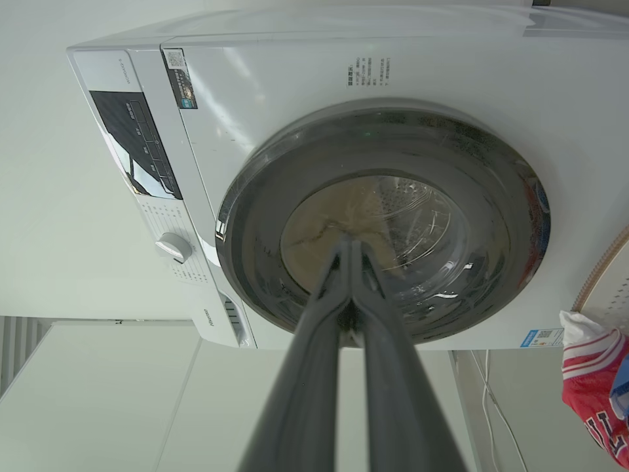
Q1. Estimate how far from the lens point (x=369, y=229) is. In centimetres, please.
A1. 54.9

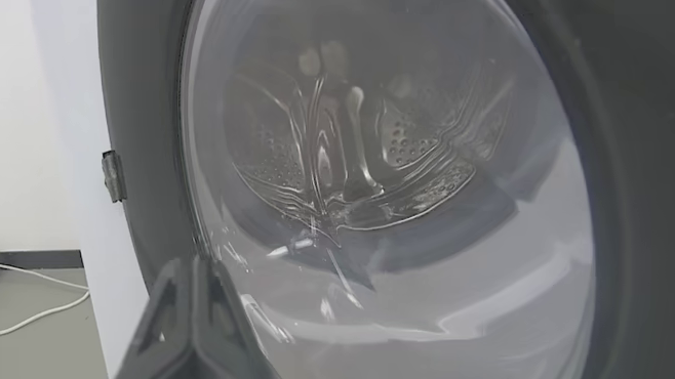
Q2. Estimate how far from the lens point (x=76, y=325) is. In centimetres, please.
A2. 91.9

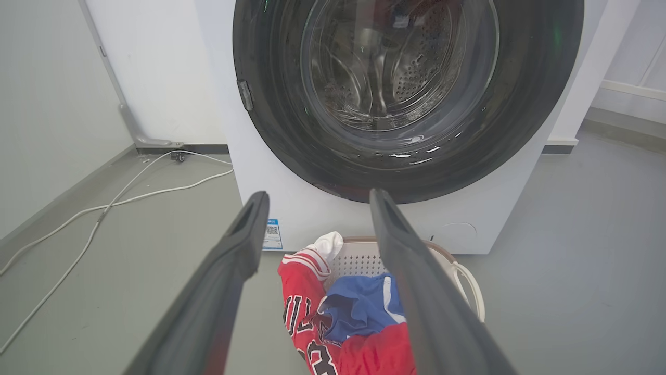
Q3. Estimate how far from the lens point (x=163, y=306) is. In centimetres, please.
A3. 56.6

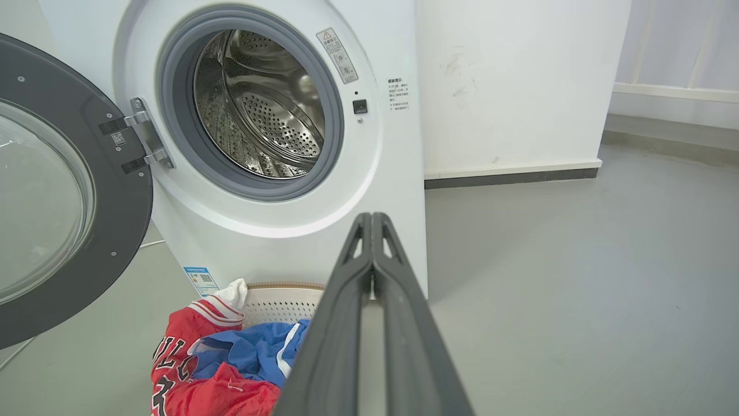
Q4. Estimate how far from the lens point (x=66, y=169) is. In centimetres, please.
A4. 42.5

